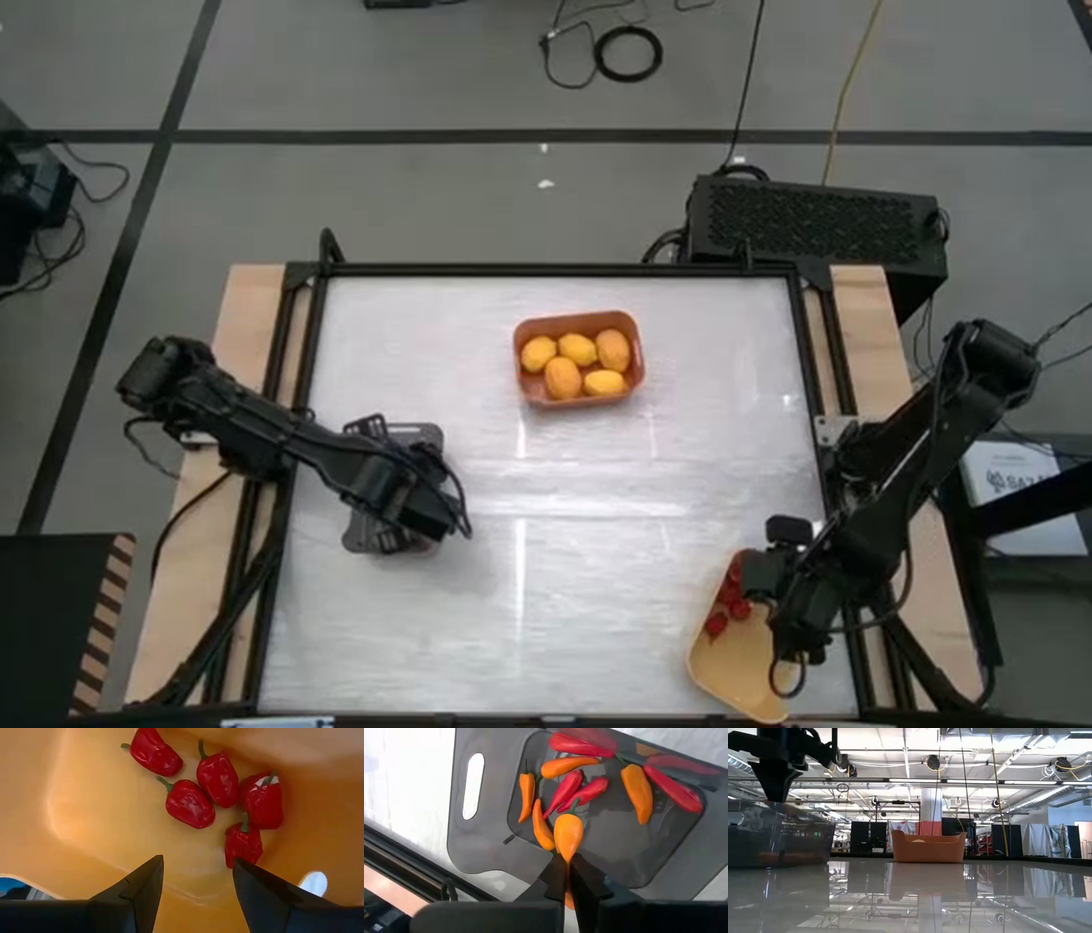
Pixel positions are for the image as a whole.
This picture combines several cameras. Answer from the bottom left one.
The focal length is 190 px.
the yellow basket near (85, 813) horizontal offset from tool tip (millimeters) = 96 to the left
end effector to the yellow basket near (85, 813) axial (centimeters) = 6.2
